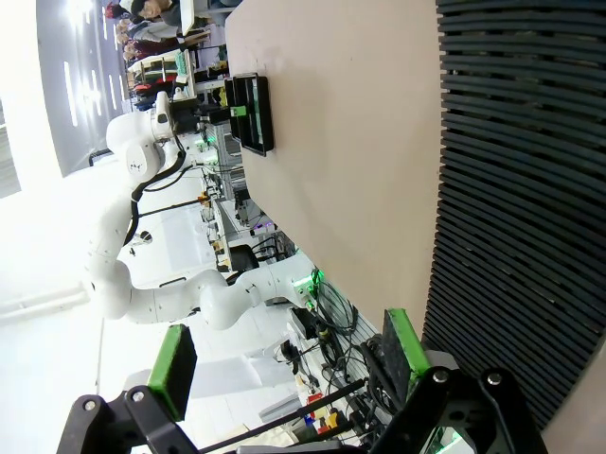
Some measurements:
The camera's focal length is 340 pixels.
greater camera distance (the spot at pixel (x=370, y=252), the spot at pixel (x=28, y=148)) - The spot at pixel (x=28, y=148)
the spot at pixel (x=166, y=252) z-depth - 284.4 centimetres
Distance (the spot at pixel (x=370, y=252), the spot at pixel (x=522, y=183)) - 28.5 centimetres
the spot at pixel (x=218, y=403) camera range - 247.0 centimetres
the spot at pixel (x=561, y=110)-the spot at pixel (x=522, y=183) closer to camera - The spot at pixel (x=561, y=110)
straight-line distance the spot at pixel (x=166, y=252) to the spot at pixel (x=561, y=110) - 301.9 centimetres
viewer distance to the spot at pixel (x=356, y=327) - 95.1 centimetres
